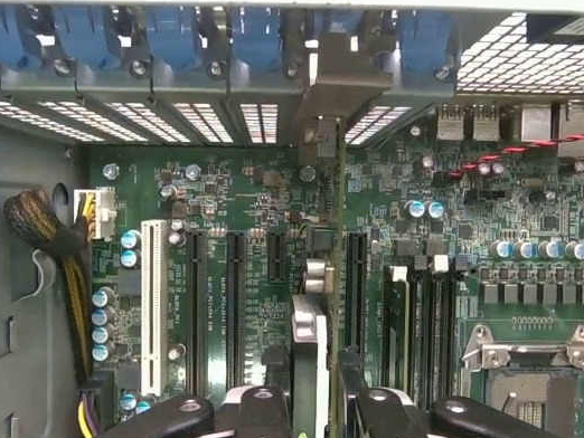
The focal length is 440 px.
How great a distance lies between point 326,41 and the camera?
0.368ft

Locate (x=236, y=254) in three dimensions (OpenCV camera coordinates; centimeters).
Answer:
(-2.8, 1.7, 21.9)

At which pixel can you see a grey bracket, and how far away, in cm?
[336, 87], 11.4 cm

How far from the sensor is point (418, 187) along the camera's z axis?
9.07 inches

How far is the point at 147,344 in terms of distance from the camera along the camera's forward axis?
0.21 meters

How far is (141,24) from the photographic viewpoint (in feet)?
0.37

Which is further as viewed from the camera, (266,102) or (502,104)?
(502,104)

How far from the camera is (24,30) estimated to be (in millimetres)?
104

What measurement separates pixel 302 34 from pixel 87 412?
186 mm

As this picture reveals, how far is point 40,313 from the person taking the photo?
0.19 meters

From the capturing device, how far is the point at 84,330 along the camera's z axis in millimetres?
217

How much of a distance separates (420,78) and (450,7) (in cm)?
4.2

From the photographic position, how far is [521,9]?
0.258 feet

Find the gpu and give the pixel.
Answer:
(309,344)

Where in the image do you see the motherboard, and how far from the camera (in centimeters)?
[457, 210], 23.1 centimeters

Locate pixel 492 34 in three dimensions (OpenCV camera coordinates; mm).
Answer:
(60, -55, 130)

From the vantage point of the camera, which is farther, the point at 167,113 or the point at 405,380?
the point at 405,380

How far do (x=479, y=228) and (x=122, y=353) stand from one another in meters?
0.20

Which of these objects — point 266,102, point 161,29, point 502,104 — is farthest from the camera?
point 502,104

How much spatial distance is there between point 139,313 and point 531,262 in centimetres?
20.8
